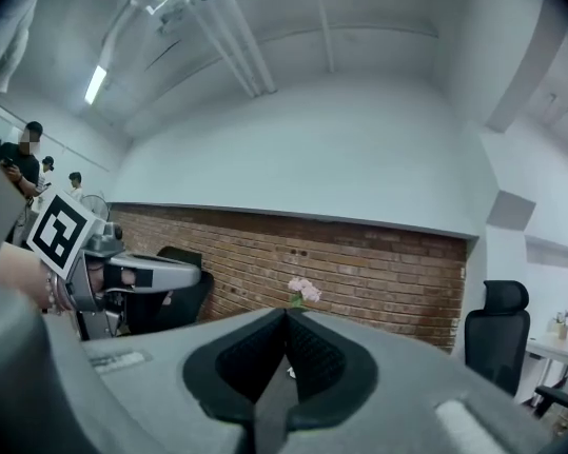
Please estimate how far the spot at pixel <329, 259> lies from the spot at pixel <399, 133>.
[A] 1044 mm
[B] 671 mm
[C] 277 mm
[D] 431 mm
[A] 1044 mm
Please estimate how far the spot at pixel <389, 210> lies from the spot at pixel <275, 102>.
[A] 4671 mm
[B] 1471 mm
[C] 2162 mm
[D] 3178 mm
[B] 1471 mm
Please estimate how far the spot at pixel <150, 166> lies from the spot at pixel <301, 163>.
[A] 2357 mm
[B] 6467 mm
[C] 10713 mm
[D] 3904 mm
[A] 2357 mm
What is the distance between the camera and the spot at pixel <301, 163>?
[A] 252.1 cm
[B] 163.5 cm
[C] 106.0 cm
[C] 106.0 cm
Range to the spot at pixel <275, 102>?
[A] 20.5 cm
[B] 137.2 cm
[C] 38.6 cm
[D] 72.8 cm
[B] 137.2 cm
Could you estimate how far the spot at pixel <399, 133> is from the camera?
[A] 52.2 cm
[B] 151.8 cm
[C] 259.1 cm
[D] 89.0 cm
[D] 89.0 cm
